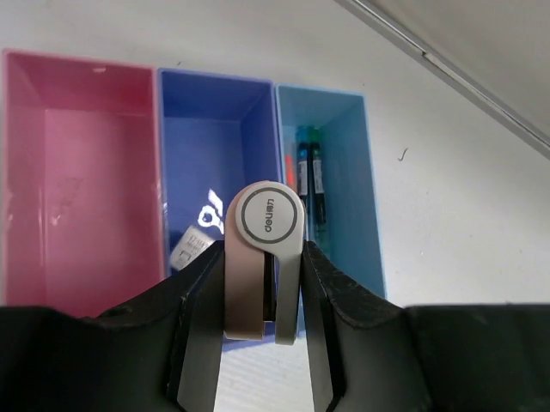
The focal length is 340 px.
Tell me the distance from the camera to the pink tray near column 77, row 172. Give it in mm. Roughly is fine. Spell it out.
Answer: Two hundred thirty-two millimetres.
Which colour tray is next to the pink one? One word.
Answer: Blue
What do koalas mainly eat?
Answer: Eucalyptus leaves
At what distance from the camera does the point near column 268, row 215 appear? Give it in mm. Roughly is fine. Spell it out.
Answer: One hundred twenty-seven millimetres.
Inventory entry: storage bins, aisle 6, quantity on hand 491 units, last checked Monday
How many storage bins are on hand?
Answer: There are 491 units on hand.
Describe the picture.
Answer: A black gripper holds a small beige and white stapler above a row of pink, dark blue and light blue trays on a white surface.
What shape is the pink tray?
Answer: Rectangular, with an open top
